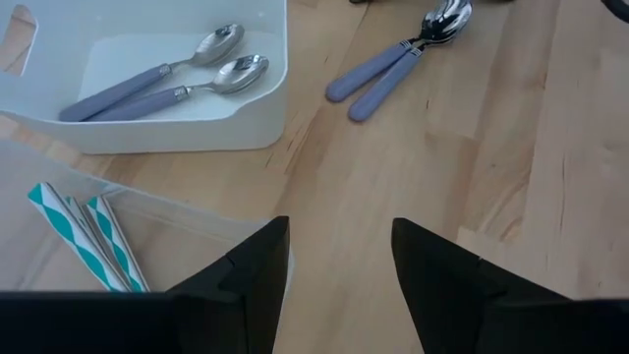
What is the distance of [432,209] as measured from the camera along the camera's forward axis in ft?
0.819

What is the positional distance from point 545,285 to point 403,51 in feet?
0.737

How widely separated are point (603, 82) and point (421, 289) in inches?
13.61

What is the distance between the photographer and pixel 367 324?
0.722 feet

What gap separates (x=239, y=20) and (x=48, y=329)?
306 millimetres

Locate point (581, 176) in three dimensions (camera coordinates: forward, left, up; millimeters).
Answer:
(263, -222, 3)

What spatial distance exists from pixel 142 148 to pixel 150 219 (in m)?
0.057

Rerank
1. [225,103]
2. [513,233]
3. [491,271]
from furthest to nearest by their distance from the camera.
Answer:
[225,103]
[513,233]
[491,271]

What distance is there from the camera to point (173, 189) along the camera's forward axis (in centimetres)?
25.0

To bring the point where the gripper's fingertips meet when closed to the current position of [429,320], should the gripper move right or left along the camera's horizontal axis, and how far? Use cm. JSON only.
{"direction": "right", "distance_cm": 1.9}

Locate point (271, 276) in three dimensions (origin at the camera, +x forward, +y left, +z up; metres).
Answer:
(0.078, 0.011, -0.024)

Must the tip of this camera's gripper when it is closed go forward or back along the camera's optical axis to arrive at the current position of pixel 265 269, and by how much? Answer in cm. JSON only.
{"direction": "back", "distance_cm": 3.7}

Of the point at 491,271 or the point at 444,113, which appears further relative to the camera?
the point at 444,113

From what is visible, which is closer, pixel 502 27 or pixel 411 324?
pixel 411 324

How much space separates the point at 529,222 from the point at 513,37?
189 mm

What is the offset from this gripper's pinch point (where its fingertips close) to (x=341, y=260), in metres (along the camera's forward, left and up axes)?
(0.125, -0.008, -0.040)

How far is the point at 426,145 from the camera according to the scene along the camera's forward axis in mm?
269

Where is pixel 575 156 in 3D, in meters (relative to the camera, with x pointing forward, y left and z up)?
(0.269, -0.222, 0.020)

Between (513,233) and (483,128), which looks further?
(483,128)

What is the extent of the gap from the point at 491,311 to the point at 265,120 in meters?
0.188

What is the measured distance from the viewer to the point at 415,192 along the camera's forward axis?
255mm

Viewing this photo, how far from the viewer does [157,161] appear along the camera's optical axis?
25.8 centimetres

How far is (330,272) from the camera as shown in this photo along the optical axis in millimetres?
231

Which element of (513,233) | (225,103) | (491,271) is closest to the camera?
(491,271)

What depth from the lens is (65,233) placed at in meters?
0.203

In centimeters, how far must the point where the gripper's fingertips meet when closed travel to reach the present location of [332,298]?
13.3

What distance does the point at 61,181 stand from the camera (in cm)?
24.9
